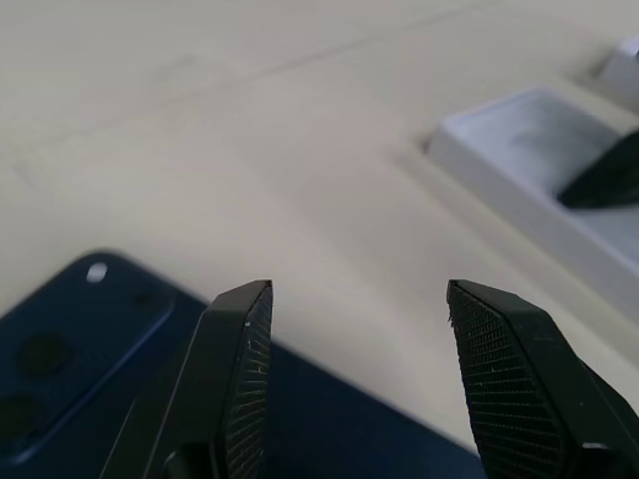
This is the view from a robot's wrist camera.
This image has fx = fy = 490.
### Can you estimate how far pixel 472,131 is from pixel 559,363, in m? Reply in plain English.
The distance from pixel 559,363 to pixel 472,131 is 0.225 meters.

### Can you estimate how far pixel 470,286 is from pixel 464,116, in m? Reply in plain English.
The distance from pixel 464,116 to pixel 470,286 is 0.194 meters.

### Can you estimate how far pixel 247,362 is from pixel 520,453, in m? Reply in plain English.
The distance from pixel 520,453 to pixel 247,362 is 0.042 meters.

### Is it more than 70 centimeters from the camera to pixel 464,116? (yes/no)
no

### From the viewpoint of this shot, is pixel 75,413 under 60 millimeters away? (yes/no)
no

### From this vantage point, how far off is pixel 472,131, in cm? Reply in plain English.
Seen from the camera, pixel 472,131 lies at a depth of 27.2 centimeters.

